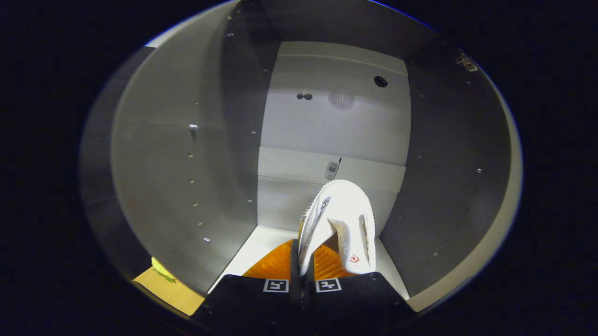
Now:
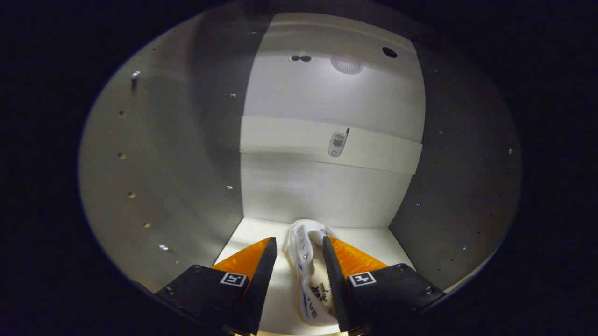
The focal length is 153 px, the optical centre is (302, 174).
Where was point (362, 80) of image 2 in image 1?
[354, 114]
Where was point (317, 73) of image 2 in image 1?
[317, 110]
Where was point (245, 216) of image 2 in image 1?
[258, 224]
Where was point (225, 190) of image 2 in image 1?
[246, 203]
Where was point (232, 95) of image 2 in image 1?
[253, 133]
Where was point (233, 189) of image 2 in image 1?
[252, 202]
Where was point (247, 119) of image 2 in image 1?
[263, 149]
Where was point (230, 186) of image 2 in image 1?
[250, 200]
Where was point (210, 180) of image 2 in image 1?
[236, 195]
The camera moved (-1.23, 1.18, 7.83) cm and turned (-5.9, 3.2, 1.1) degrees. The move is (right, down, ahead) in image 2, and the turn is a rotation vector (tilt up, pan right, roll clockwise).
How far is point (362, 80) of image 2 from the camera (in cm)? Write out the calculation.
In image 1: (354, 114)
Lens distortion: too large to triangulate
Depth by eye ≈ 19.7 cm
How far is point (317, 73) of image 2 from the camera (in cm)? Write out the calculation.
In image 1: (317, 110)
Lens distortion: too large to triangulate
Depth by eye ≈ 19.5 cm
